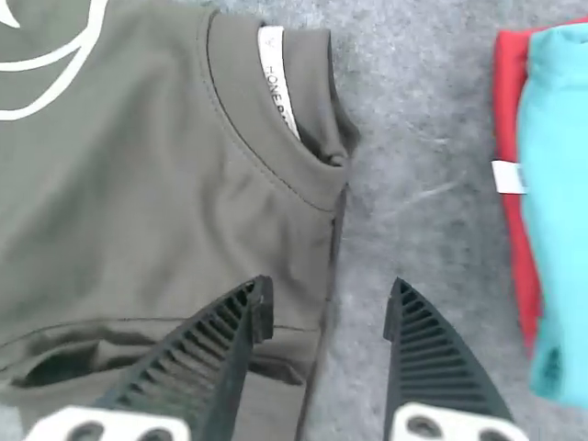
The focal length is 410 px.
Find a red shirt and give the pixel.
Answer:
[510,120]

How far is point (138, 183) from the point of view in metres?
0.181

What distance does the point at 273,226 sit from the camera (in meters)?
0.188

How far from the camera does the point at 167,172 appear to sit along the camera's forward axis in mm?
183

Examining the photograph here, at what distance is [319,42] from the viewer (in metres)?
0.184

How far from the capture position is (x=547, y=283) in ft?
0.524

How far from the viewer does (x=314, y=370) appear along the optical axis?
19.0 cm

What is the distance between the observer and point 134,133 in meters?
0.181

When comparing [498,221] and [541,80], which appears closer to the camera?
[541,80]

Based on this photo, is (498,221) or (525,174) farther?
(498,221)

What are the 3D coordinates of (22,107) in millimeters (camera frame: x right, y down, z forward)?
(-119, -48, 176)

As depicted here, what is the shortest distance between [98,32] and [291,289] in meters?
0.140

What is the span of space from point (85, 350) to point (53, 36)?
0.134 metres

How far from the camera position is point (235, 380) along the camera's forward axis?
0.101m

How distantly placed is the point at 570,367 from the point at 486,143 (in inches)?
4.07

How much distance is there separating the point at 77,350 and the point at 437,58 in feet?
0.672

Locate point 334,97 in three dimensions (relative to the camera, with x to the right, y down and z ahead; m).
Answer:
(0.015, -0.056, 0.190)

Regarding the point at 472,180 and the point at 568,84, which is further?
the point at 472,180
